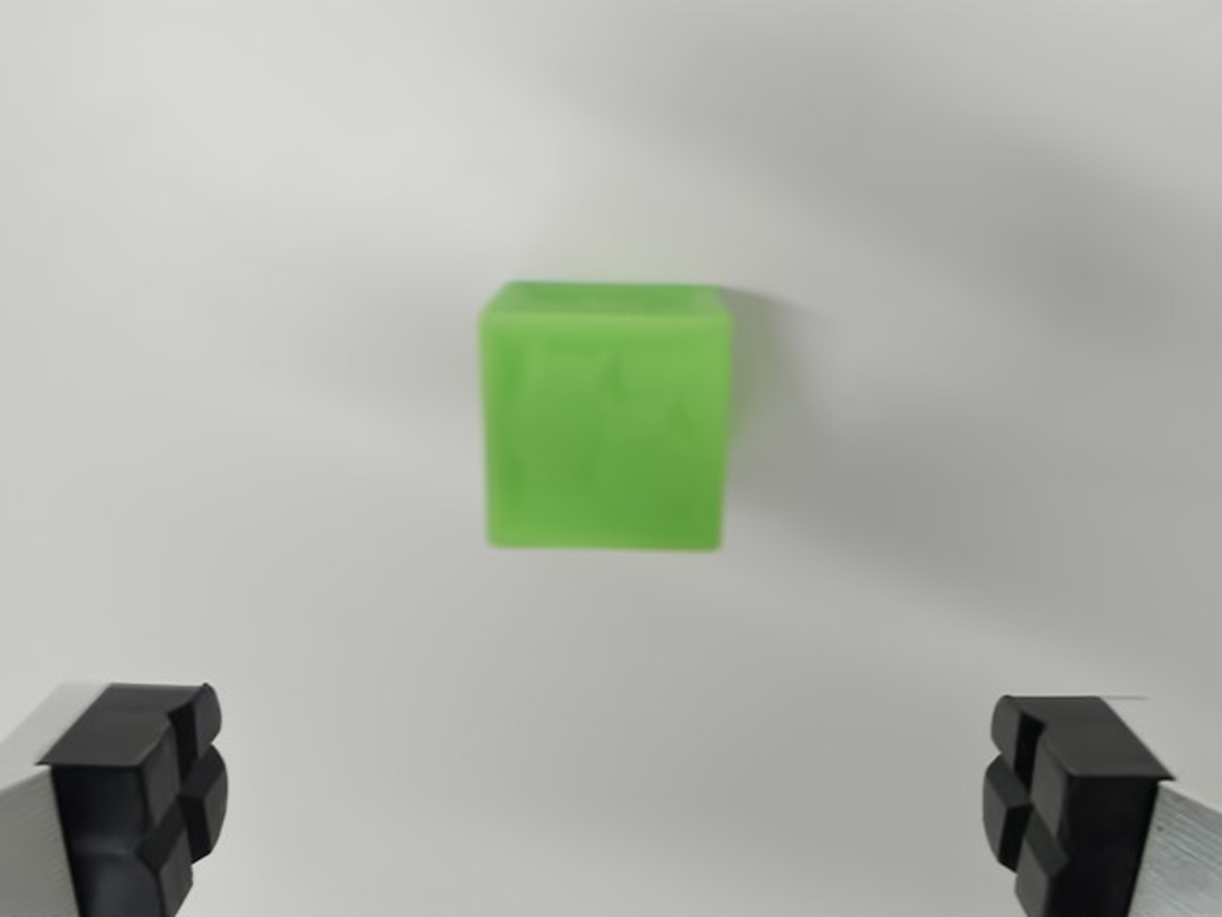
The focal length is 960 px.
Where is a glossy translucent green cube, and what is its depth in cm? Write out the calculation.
Location: (604, 373)
Edges: (485, 415), (726, 415)
Span in pixels = 726 − 485 = 241 px
Physical span ≈ 5.3 cm
Distance from the camera = focal length × physical span ÷ span in pixels = 960 × 5.3 ÷ 241 = 21.1 cm
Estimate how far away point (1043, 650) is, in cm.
28.5
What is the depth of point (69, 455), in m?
0.272
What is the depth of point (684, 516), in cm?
22.1
